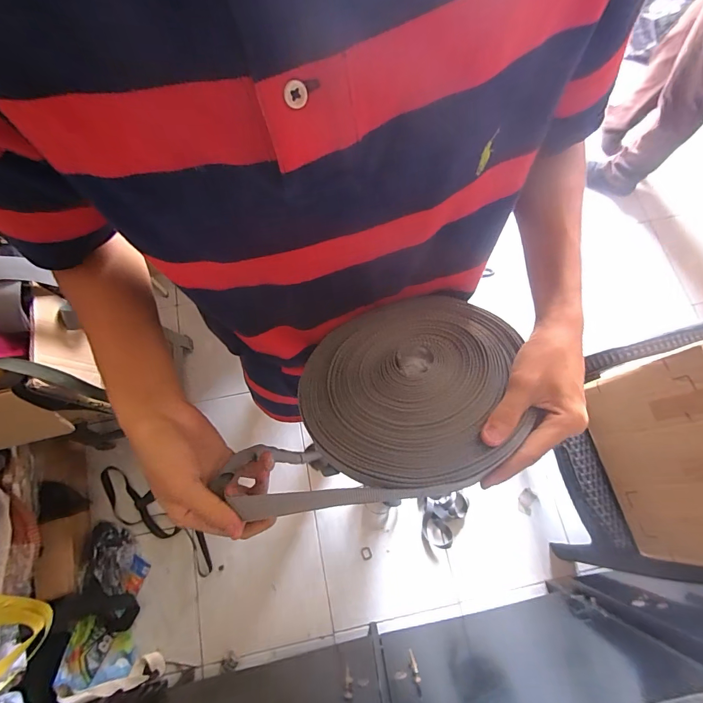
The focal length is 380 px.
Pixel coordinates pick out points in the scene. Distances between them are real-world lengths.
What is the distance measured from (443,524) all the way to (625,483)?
53.0cm

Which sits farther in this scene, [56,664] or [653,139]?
[653,139]

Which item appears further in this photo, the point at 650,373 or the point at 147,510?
the point at 147,510

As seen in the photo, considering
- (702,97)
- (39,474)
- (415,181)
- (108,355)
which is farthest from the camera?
(702,97)

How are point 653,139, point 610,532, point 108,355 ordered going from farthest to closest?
point 653,139 → point 610,532 → point 108,355

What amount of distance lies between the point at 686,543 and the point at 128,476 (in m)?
1.534

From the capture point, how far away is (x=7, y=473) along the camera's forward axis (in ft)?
3.134

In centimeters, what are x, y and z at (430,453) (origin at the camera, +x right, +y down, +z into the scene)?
(6.0, 7.9, 29.1)

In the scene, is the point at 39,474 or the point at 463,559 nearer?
the point at 39,474

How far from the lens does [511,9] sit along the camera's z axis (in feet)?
0.559

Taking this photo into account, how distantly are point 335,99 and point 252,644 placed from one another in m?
1.384

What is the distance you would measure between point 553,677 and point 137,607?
4.017 ft

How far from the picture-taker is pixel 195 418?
315mm

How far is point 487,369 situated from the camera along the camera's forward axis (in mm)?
322

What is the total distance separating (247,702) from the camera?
1114 millimetres

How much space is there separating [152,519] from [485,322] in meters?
1.287

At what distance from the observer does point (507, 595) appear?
121.5cm

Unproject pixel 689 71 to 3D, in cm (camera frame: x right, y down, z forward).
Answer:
(99.9, -82.9, 111.9)

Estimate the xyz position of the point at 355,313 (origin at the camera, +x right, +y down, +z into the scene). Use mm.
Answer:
(4, -38, 377)

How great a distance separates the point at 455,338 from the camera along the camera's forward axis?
335 millimetres

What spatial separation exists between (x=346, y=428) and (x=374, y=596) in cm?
112.5

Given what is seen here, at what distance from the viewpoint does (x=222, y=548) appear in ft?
3.946

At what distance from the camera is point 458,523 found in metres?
1.217
